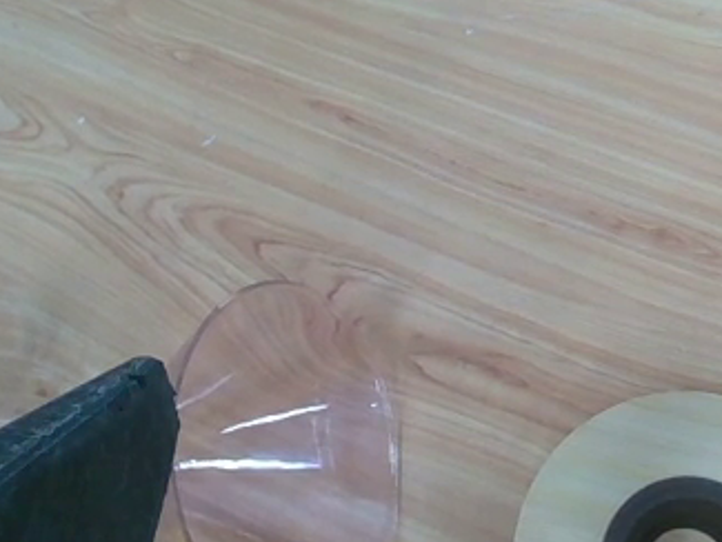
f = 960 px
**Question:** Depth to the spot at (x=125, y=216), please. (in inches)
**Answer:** 16.9 in.

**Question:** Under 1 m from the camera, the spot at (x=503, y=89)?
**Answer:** Yes.

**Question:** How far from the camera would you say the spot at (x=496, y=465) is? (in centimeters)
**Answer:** 35.8 cm.

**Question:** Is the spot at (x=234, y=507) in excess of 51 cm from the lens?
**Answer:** No.

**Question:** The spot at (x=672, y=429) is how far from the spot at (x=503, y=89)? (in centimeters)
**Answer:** 16.5 cm.

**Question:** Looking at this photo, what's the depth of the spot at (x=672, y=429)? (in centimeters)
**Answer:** 32.3 cm.

